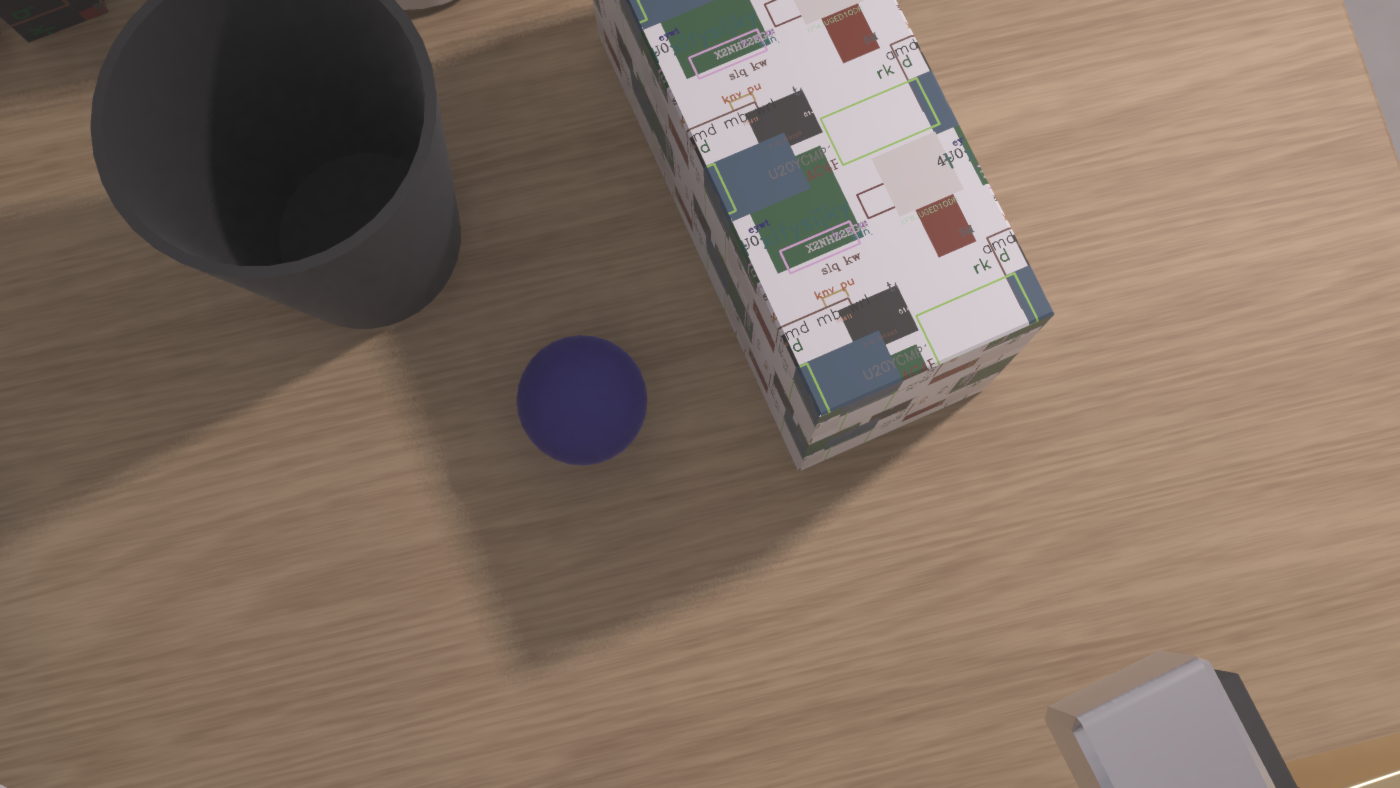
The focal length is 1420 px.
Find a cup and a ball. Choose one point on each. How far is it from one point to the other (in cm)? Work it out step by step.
Cup: at (283, 151), depth ≈ 44.7 cm
Ball: at (582, 400), depth ≈ 41.4 cm
Offset across the image ≈ 12.4 cm
Depth offset = 44.7 - 41.4 = 3.3 cm
Distance = √(offset across the image² + depth offset²) = √(12.4² + 3.3²) = 12.8 cm
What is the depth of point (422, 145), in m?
0.357
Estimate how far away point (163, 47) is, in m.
0.377
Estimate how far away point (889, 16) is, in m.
0.371
